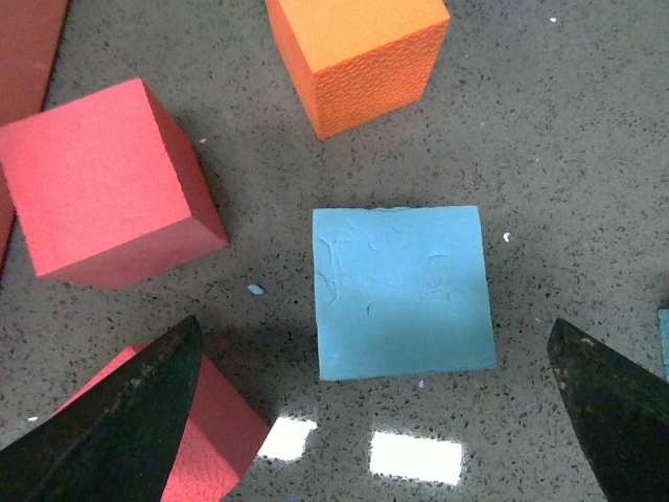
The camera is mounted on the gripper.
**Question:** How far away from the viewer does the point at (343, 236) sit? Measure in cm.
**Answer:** 14.4 centimetres or so.

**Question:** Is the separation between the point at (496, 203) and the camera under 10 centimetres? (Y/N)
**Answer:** N

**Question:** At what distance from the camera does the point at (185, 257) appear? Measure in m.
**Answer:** It's roughly 0.189 metres from the lens.

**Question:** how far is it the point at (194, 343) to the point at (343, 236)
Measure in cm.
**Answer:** I'd say 6.5 centimetres.

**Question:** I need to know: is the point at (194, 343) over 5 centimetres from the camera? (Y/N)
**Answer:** Y

